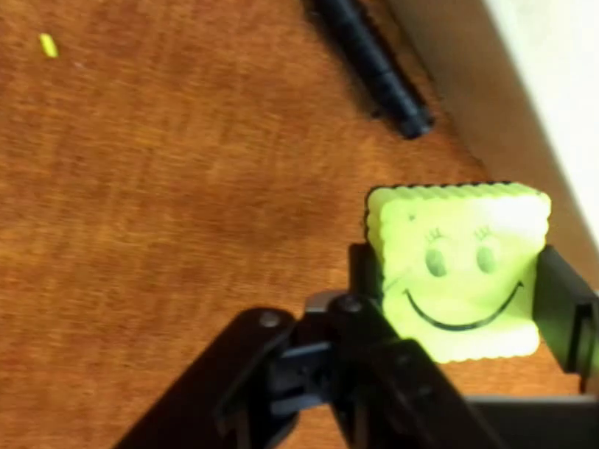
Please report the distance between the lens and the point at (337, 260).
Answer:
~22.3 centimetres
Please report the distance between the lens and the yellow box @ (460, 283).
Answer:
~14.5 centimetres
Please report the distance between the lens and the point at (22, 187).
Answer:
~17.5 centimetres
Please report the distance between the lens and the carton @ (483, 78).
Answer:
~17.9 centimetres
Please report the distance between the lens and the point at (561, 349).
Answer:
~13.6 centimetres
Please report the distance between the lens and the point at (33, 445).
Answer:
~20.3 centimetres
